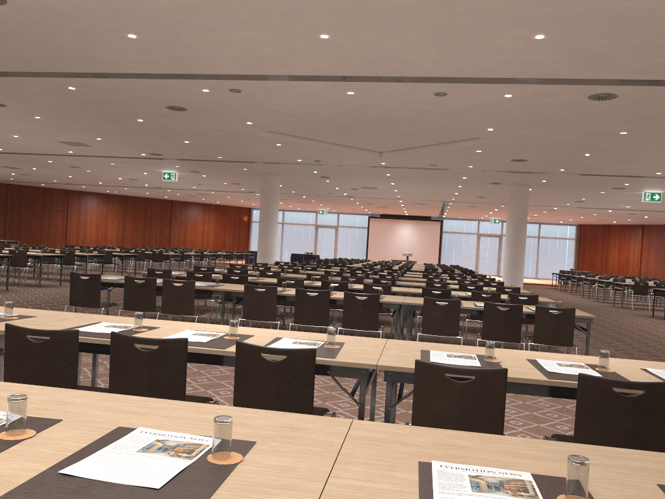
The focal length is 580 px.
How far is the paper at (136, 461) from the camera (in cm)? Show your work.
Opposite edges: (59, 472), (212, 438)
Physical span ≈ 44.8 cm
Span in pixels = √((212 − 59)² + (472 − 438)²) = 157 px
Depth = focal length × physical span / span in pixels = 580 × 44.8 / 157 = 165.5 cm
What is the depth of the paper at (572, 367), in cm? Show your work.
Opposite edges: (535, 359), (601, 375)
Physical span ≈ 39.4 cm
Span in pixels = √((601 − 535)² + (375 − 359)²) = 68 px
Depth = focal length × physical span / span in pixels = 580 × 39.4 / 68 = 336.1 cm
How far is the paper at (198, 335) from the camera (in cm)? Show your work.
Opposite edges: (163, 338), (225, 334)
Physical span ≈ 39.9 cm
Span in pixels = √((225 − 163)² + (338 − 334)²) = 62 px
Depth = focal length × physical span / span in pixels = 580 × 39.9 / 62 = 373.3 cm
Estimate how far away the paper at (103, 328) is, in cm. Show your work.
Opposite edges: (73, 328), (133, 326)
Physical span ≈ 39.3 cm
Span in pixels = √((133 − 73)² + (328 − 326)²) = 60 px
Depth = focal length × physical span / span in pixels = 580 × 39.3 / 60 = 379.9 cm
